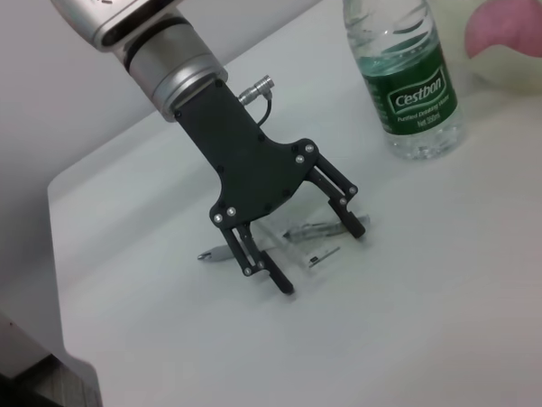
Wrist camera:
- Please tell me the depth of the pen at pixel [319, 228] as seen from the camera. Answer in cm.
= 42.1
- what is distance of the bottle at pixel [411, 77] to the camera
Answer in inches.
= 15.1
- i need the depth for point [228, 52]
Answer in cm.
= 83.2
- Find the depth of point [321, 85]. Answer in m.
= 0.622
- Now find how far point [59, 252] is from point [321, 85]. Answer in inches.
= 13.6
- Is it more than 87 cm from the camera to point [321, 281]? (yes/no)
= No
